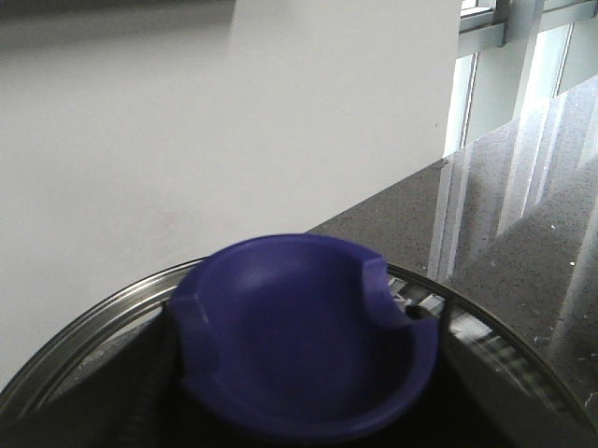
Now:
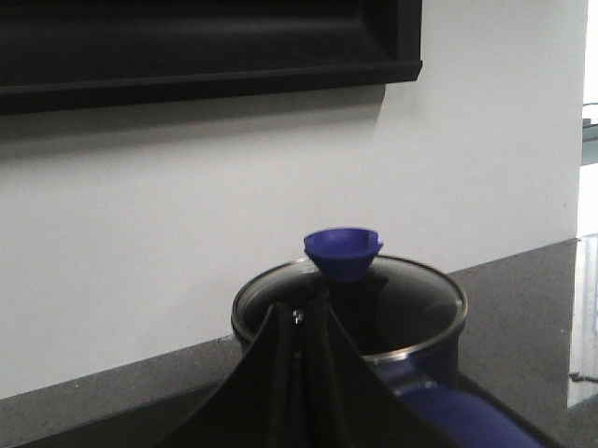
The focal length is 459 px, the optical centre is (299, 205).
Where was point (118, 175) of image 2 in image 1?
out of view
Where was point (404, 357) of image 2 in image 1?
out of view
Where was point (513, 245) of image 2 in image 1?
[387, 177]
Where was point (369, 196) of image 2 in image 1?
[227, 143]
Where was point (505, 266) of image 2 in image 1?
[382, 204]
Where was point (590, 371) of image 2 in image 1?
hidden
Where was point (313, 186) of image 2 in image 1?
[140, 138]
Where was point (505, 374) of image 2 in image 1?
hidden
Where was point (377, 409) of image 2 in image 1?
on the gripper
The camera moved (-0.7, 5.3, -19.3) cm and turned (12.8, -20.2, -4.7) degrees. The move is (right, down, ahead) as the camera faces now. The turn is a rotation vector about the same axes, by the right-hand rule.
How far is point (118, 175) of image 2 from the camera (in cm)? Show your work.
In image 1: out of view, so can't triangulate
Estimated depth ~ 50.0 cm
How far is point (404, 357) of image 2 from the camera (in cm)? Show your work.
In image 1: out of view, so can't triangulate
Estimated depth ~ 27.3 cm
